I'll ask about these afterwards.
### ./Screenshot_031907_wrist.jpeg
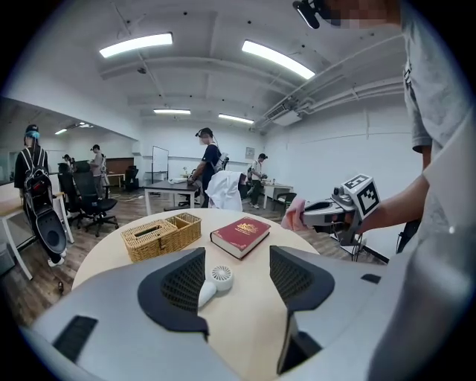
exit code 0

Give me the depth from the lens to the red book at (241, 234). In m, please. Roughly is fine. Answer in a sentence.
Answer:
The estimated depth of the red book at (241, 234) from the camera is 0.5 m.
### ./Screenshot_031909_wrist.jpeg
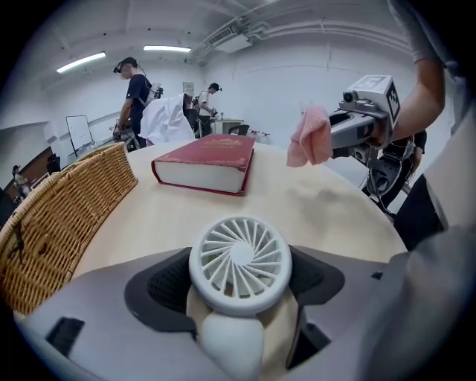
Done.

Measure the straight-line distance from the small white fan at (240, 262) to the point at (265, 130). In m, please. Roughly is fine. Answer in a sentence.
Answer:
The Euclidean distance from the small white fan at (240, 262) to the point at (265, 130) measures 3.1 m.
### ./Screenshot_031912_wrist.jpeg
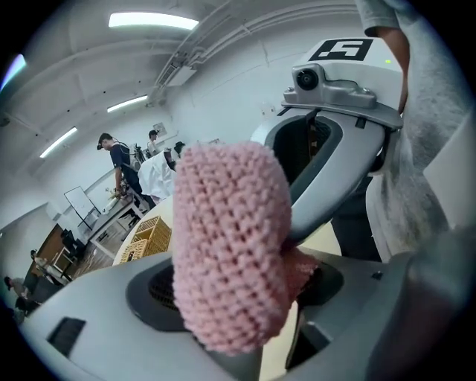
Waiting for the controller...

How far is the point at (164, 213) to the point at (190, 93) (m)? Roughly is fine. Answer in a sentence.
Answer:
The 3D distance between the point at (164, 213) and the point at (190, 93) comes to 4.1 m.
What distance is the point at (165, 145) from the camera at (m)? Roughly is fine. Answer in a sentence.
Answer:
The photo places the point at (165, 145) at a depth of 4.0 m.
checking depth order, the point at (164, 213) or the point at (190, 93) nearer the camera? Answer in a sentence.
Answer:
Comparing the point at (164, 213) and the point at (190, 93), the smaller distance from the camera belongs to the point at (164, 213).
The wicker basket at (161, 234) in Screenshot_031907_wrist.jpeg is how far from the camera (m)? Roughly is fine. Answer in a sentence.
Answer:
The wicker basket at (161, 234) in Screenshot_031907_wrist.jpeg has a depth from the camera of 0.3 m.
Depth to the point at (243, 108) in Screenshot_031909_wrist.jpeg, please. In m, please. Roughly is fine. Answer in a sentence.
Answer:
The photo places the point at (243, 108) in Screenshot_031909_wrist.jpeg at a depth of 2.8 m.
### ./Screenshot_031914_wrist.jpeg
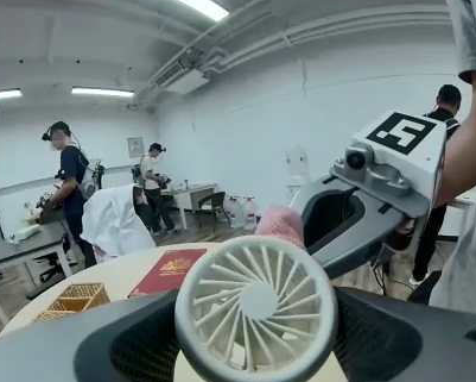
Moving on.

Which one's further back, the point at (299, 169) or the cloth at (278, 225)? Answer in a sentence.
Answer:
Of the pair the point at (299, 169) and the cloth at (278, 225), the one farther out is the point at (299, 169).
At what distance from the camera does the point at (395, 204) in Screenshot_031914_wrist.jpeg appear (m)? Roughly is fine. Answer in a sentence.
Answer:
The point at (395, 204) in Screenshot_031914_wrist.jpeg appears at a camera distance of 0.1 m.
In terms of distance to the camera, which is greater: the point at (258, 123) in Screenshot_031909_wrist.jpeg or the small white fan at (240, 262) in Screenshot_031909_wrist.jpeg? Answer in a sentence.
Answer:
Of the point at (258, 123) in Screenshot_031909_wrist.jpeg and the small white fan at (240, 262) in Screenshot_031909_wrist.jpeg, the one with the larger depth is the point at (258, 123) in Screenshot_031909_wrist.jpeg.
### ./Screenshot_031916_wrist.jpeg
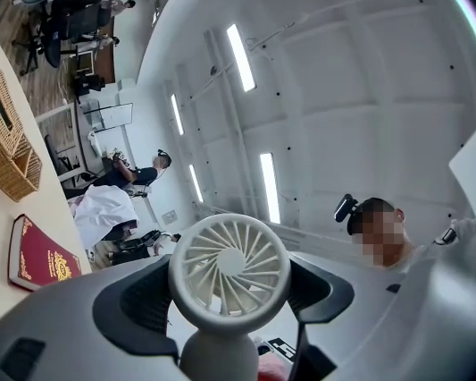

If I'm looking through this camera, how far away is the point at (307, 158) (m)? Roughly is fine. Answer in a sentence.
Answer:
From the lens, the point at (307, 158) is about 2.4 m away.
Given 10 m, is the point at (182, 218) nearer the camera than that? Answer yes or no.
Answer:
yes
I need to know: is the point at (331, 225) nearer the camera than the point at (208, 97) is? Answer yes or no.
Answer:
yes
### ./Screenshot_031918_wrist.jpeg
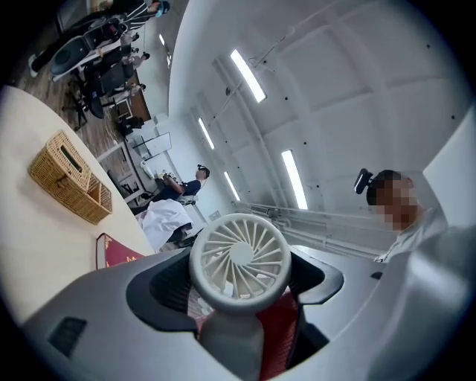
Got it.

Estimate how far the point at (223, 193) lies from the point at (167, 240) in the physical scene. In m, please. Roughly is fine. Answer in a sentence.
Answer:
Measured in 3D, the distance from the point at (167, 240) to the point at (223, 193) is 4.5 m.
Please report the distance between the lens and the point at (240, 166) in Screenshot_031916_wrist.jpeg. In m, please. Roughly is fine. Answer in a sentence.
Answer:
The camera is separated from the point at (240, 166) in Screenshot_031916_wrist.jpeg by 3.2 m.
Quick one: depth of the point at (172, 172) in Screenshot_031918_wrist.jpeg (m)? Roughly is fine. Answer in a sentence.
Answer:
The camera depth at the point at (172, 172) in Screenshot_031918_wrist.jpeg is 4.3 m.
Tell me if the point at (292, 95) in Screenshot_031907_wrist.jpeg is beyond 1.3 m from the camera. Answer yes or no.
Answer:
yes
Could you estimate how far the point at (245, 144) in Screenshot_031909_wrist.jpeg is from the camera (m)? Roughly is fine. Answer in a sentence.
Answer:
The point at (245, 144) in Screenshot_031909_wrist.jpeg appears at a camera distance of 0.3 m.
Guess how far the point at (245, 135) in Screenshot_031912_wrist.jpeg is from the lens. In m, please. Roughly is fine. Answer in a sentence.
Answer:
Seen from the camera, the point at (245, 135) in Screenshot_031912_wrist.jpeg lies at a depth of 2.8 m.
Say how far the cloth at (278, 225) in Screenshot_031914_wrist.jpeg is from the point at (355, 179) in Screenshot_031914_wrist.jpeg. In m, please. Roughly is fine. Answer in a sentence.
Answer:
The Euclidean distance from the cloth at (278, 225) in Screenshot_031914_wrist.jpeg to the point at (355, 179) in Screenshot_031914_wrist.jpeg measures 0.1 m.
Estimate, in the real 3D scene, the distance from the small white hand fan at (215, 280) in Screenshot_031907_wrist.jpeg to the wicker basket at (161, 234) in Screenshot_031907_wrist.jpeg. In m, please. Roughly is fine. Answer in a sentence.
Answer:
The small white hand fan at (215, 280) in Screenshot_031907_wrist.jpeg and the wicker basket at (161, 234) in Screenshot_031907_wrist.jpeg are 0.2 m apart.
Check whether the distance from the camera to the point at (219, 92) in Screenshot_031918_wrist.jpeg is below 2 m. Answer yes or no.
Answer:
no
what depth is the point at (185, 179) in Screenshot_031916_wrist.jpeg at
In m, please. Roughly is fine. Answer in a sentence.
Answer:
In camera coordinates, the point at (185, 179) in Screenshot_031916_wrist.jpeg has a depth of 4.9 m.
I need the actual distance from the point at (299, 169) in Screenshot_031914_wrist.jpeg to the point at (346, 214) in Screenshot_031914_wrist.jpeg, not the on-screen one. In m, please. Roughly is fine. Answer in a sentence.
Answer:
The real-world distance between the point at (299, 169) in Screenshot_031914_wrist.jpeg and the point at (346, 214) in Screenshot_031914_wrist.jpeg is approximately 2.7 m.
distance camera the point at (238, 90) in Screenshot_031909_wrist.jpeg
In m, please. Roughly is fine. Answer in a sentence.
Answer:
In camera coordinates, the point at (238, 90) in Screenshot_031909_wrist.jpeg has a depth of 2.6 m.
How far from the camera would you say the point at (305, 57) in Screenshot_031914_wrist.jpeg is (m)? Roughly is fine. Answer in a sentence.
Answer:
The depth of the point at (305, 57) in Screenshot_031914_wrist.jpeg is 2.3 m.
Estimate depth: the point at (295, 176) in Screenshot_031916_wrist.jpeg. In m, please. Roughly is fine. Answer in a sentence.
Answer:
Along the camera's viewing axis, the point at (295, 176) in Screenshot_031916_wrist.jpeg is 2.7 m out.
